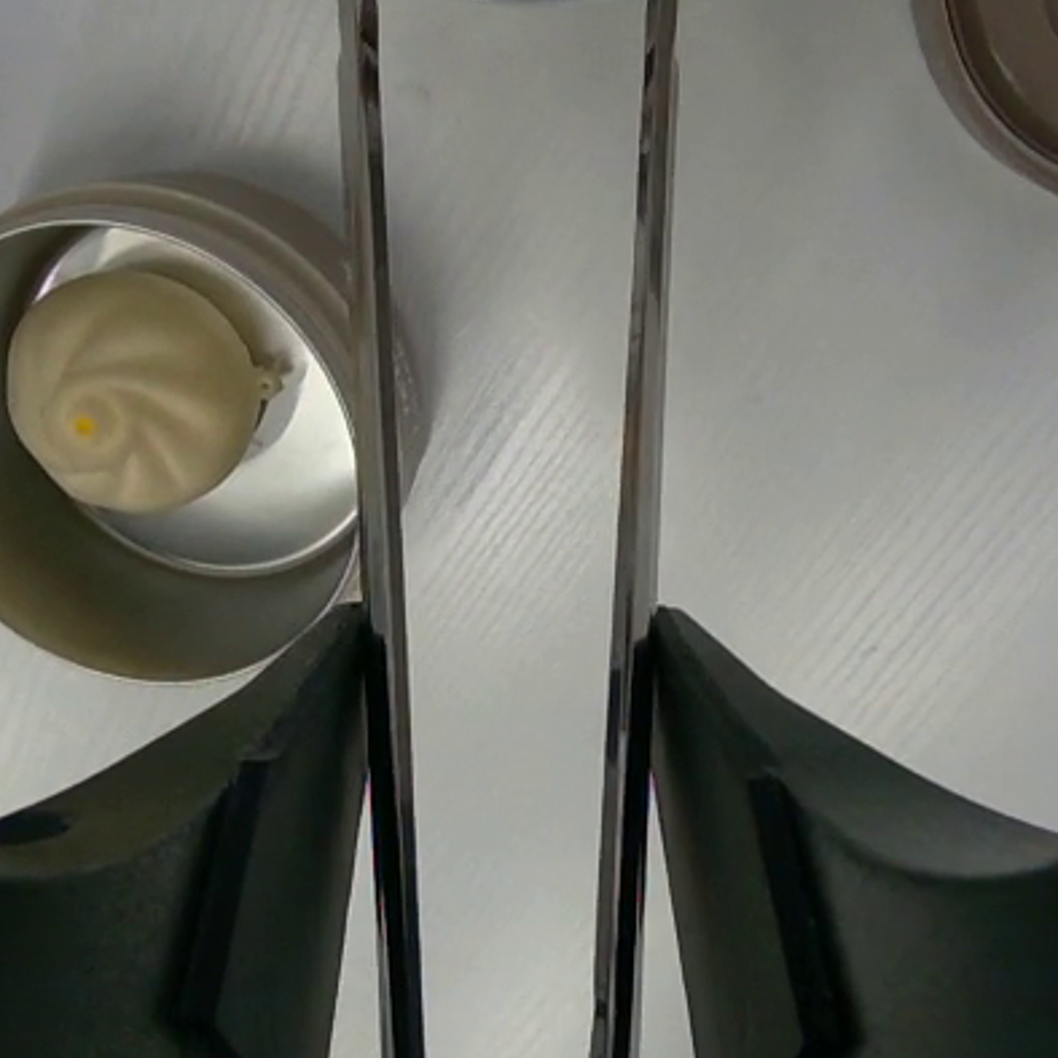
Which side of the image is free of the beige ball, left or right? right
If every pixel's y were replaced by height minus y, which side would the beige ball land on, right or left? left
